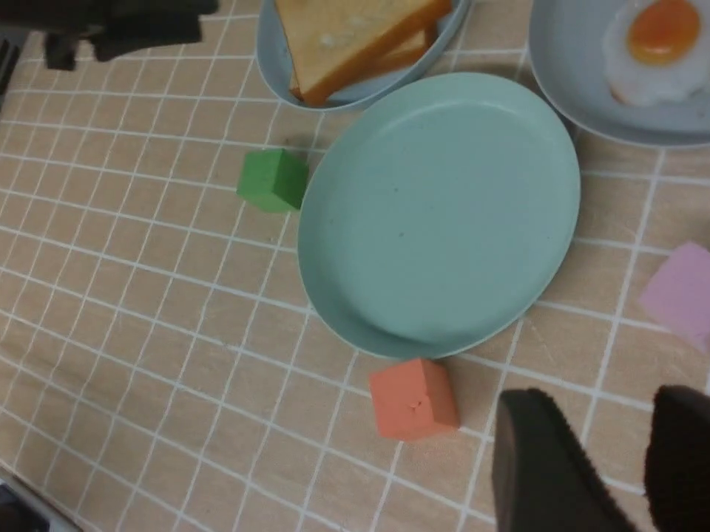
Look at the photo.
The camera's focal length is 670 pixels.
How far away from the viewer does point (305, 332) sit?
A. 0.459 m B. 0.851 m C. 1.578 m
A
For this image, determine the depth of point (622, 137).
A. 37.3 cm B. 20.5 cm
A
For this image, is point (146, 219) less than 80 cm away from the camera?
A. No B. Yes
B
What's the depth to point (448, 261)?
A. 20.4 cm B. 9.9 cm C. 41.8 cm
C
